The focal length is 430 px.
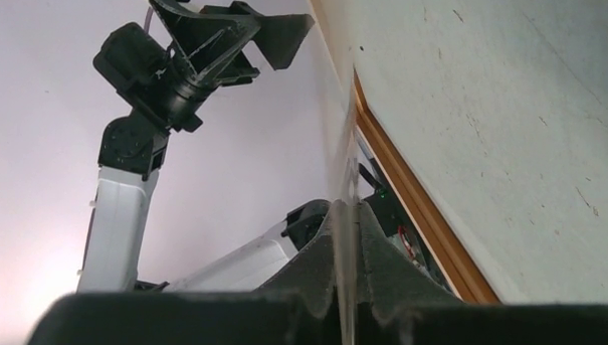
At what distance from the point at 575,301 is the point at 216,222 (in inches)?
32.00

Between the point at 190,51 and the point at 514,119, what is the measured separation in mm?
376

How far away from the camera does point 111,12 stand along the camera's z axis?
2.341 ft

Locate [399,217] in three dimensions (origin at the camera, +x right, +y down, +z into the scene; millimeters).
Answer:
(123, 58, 546)

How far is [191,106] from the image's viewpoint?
1.767 ft

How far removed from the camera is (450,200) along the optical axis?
0.295m

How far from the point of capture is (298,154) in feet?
2.874

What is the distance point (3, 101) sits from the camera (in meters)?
0.761

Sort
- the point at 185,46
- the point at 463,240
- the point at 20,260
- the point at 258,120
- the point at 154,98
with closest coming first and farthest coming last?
the point at 463,240, the point at 185,46, the point at 154,98, the point at 258,120, the point at 20,260

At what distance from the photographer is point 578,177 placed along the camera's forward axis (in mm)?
120

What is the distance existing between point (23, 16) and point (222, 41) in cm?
44.7

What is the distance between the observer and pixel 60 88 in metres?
0.762

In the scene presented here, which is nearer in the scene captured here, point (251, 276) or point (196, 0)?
point (251, 276)

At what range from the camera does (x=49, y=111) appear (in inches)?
30.62

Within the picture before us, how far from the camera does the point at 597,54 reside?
9.1cm

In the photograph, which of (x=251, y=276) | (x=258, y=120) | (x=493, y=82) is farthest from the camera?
(x=258, y=120)

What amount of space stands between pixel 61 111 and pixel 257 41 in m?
0.444

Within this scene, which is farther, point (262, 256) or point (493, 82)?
point (262, 256)

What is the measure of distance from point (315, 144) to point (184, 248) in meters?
0.350

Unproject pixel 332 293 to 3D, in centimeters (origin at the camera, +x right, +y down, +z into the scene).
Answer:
(0.5, 2.0, 7.2)

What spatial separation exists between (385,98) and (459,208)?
0.131m

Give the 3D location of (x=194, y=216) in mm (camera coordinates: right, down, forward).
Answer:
(-217, 88, 908)

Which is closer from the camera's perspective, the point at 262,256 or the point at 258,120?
the point at 262,256
